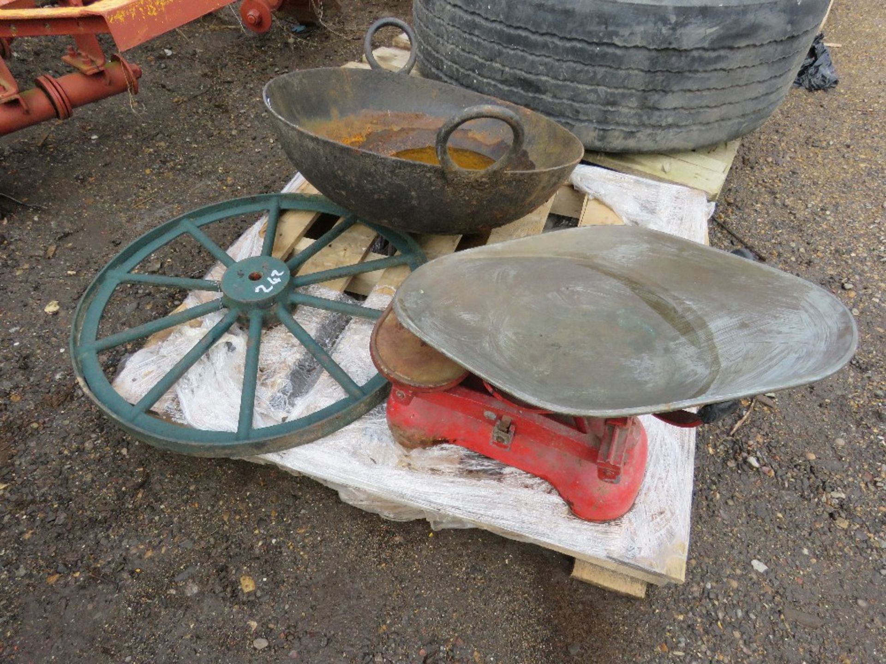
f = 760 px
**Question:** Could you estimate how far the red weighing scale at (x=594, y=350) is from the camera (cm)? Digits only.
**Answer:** 90.6

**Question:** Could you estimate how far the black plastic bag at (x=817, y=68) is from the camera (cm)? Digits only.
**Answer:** 230.0

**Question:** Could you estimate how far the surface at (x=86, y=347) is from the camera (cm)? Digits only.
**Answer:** 117.6

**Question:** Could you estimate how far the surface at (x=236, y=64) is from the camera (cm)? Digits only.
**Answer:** 212.3

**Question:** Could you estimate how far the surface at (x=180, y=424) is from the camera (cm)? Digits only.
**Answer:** 111.6

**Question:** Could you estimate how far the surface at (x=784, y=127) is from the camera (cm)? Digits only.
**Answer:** 213.1

